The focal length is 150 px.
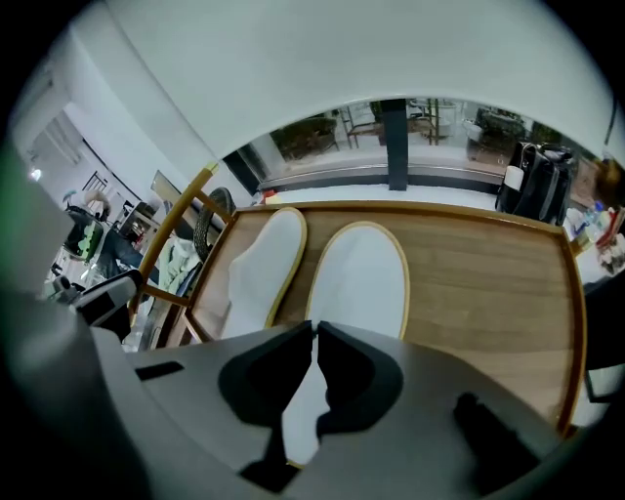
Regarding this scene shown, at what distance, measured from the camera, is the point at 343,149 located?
0.755 m

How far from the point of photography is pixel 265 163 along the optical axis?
3.298ft

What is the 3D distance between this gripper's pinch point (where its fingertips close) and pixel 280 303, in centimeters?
10.1

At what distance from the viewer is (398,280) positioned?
13.9cm

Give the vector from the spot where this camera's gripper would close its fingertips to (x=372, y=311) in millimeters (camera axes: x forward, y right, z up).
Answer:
(30, 64, -7)

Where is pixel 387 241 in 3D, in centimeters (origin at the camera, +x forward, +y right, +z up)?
(15.3, 7.9, 1.0)

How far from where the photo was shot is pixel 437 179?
48.6 centimetres

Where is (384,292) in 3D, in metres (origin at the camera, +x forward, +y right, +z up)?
(0.139, 0.070, -0.042)

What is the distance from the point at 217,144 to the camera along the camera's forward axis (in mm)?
592

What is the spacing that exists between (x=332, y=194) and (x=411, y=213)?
0.592m

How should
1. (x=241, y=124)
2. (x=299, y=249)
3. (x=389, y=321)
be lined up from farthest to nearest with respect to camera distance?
(x=241, y=124), (x=299, y=249), (x=389, y=321)

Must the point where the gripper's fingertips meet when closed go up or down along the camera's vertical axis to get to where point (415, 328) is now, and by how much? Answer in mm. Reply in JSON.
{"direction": "down", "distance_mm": 25}

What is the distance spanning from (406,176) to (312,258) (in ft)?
1.849

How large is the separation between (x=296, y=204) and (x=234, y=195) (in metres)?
0.859

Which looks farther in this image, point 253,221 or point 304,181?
point 304,181

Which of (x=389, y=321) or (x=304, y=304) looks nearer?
(x=389, y=321)

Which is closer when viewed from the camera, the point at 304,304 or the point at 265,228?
the point at 304,304

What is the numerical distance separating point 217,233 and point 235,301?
1155 mm

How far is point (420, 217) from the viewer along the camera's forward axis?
0.166m

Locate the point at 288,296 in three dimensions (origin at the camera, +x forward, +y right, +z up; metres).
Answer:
(0.197, -0.037, -0.063)

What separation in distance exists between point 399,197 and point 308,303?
0.606 m

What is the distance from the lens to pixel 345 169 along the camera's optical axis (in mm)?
710

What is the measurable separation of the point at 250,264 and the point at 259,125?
0.582 metres

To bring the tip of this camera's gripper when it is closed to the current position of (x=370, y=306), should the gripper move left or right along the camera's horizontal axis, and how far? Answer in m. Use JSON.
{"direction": "right", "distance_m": 0.062}

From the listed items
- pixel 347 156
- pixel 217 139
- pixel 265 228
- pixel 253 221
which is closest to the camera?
pixel 265 228

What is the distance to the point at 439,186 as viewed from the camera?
19.58 inches

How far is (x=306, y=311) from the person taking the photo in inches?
6.99
